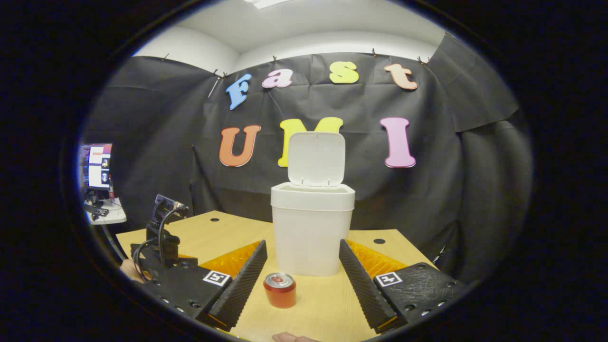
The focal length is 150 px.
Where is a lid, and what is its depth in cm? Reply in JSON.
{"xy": [317, 147], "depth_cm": 48.3}
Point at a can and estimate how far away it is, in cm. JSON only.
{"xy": [279, 283], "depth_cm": 21.5}
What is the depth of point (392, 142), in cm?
62.7
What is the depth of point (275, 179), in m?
0.80
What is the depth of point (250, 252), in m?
0.11
